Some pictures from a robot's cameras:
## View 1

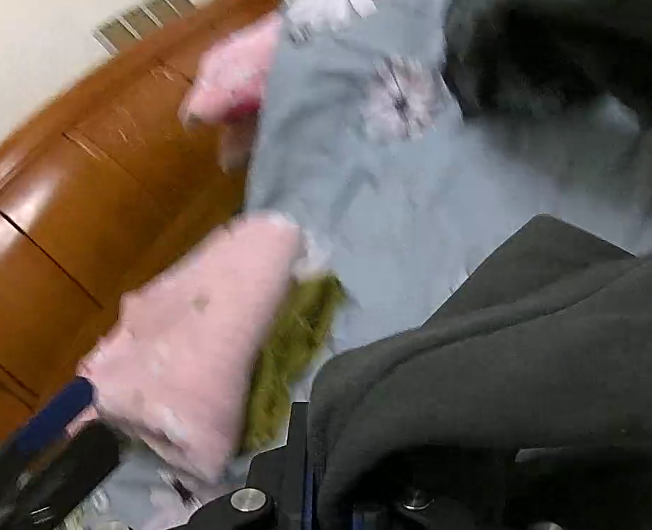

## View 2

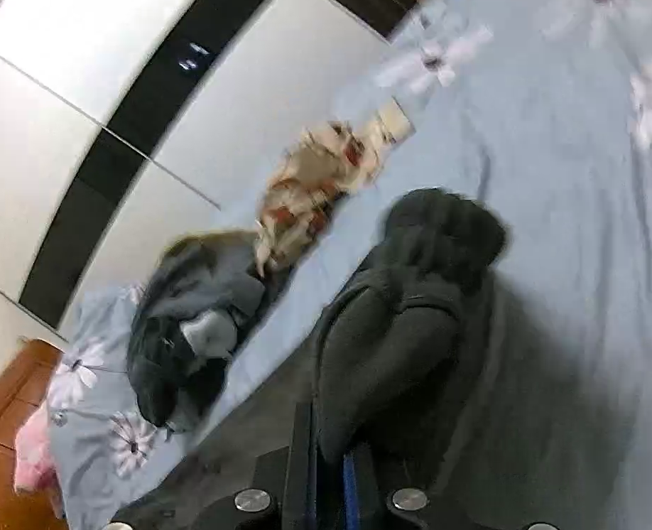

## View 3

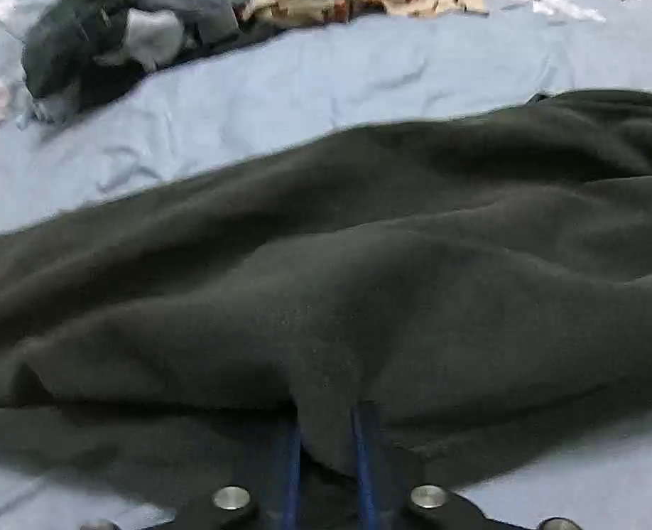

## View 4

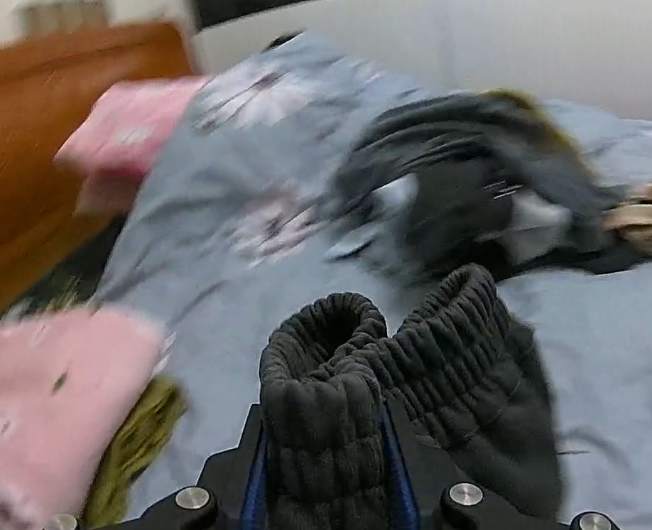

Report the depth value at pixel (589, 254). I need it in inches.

19.0 in.

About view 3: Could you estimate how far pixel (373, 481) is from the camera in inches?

3.2 in.

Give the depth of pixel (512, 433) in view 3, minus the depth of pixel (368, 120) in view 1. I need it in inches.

-18.4 in.

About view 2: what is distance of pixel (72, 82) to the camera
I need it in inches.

63.3 in.

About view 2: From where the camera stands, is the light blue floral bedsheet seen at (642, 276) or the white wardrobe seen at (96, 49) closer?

The light blue floral bedsheet.

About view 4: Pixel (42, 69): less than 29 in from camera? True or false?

False.

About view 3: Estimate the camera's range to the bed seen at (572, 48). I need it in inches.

14.9 in.

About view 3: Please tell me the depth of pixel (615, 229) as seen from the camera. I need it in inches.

5.7 in.

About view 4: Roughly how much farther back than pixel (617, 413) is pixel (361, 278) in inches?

10.3 in.

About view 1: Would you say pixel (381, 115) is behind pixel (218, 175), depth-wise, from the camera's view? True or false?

False.

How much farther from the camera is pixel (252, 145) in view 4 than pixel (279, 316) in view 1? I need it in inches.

11.3 in.

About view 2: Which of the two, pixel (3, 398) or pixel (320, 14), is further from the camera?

Pixel (320, 14).

